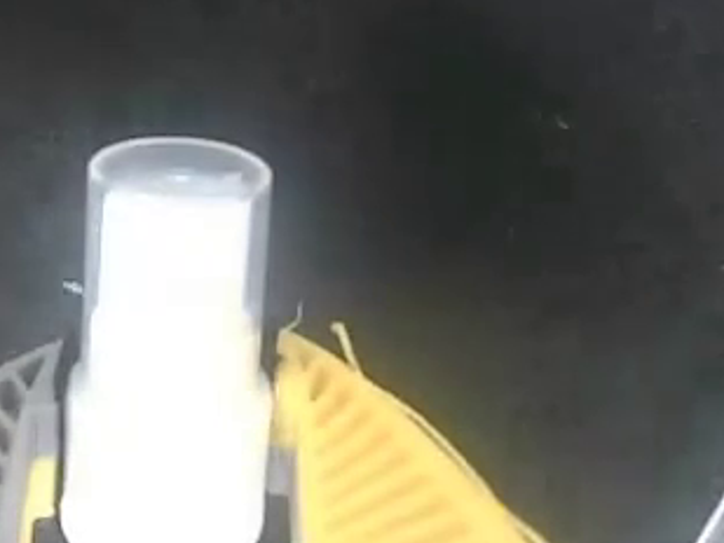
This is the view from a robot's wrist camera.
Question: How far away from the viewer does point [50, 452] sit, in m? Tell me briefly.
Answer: Roughly 0.11 meters.

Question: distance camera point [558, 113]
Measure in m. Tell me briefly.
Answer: It's about 0.16 meters away.

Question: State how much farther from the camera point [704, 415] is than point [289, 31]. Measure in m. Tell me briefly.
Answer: Depth difference is 0.03 meters.

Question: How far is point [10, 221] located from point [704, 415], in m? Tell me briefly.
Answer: Roughly 0.11 meters in a straight line.

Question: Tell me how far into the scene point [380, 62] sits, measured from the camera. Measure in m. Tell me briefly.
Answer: The camera is 0.16 meters from point [380, 62].

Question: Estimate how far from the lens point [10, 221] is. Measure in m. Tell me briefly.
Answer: 0.16 meters.

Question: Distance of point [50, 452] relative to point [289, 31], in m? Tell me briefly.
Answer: Roughly 0.07 meters in a straight line.

